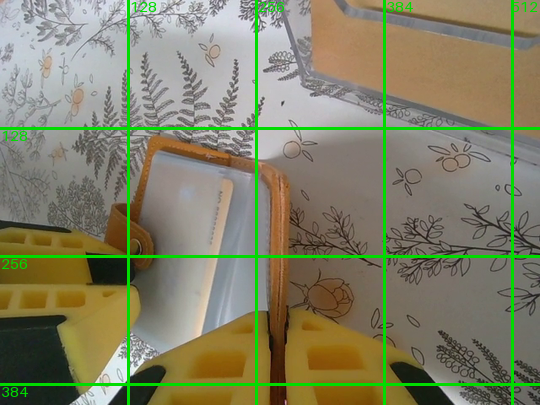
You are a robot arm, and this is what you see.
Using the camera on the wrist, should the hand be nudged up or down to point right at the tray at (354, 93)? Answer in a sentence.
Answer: To point right at the tray at (354, 93), the image-frame shift for the gripper is up.
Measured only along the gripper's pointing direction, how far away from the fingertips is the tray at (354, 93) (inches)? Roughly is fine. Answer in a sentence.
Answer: The forward offset of the tray at (354, 93) from the gripper's fingertips along the approach axis is 3 in.
